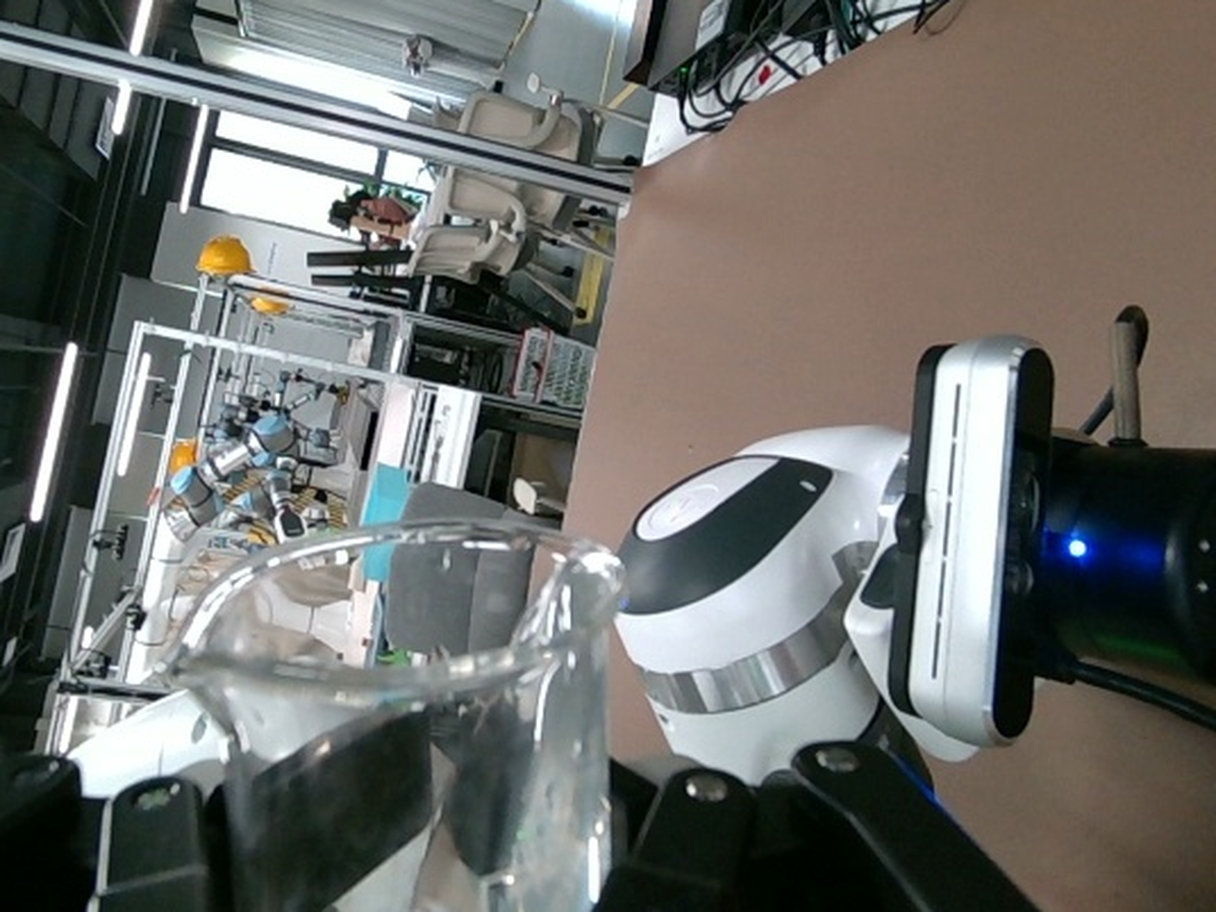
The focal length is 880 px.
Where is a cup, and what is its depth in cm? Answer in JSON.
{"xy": [419, 728], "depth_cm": 10.6}
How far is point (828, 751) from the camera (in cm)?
10.6
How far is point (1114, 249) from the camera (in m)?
0.481
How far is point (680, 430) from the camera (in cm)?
98.8
